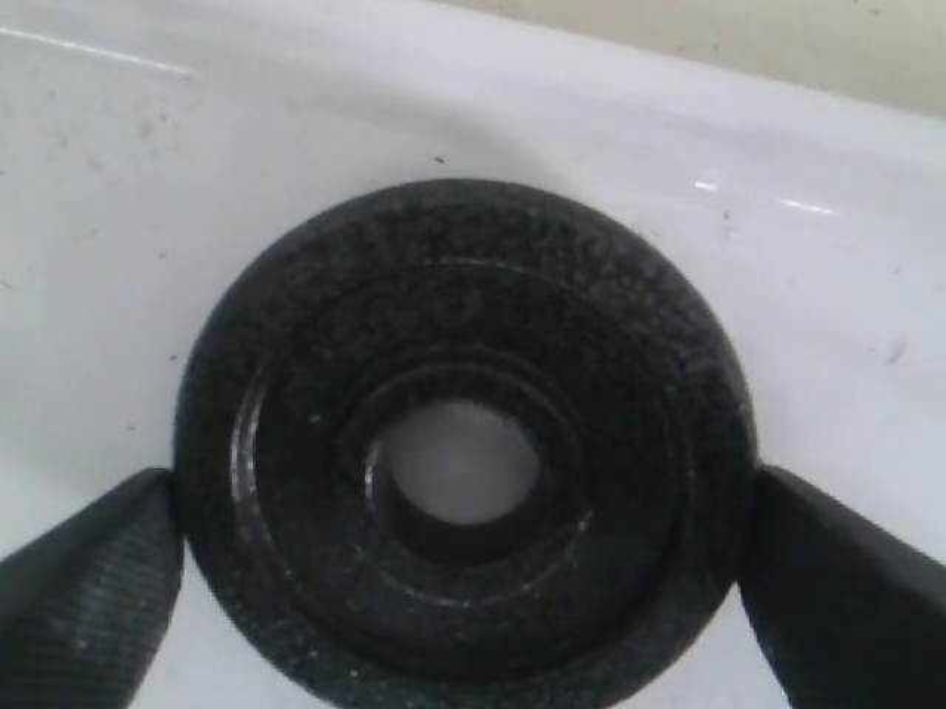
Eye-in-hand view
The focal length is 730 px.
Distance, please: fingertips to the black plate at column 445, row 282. Approximately 4.2 cm.
